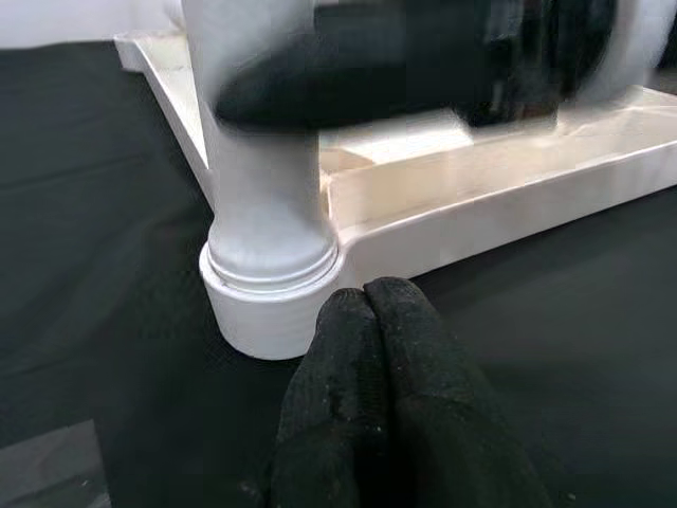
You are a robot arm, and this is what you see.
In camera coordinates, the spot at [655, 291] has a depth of 0.197 m.
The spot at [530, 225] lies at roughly 0.219 m from the camera.
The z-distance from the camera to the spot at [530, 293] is 0.192 m.
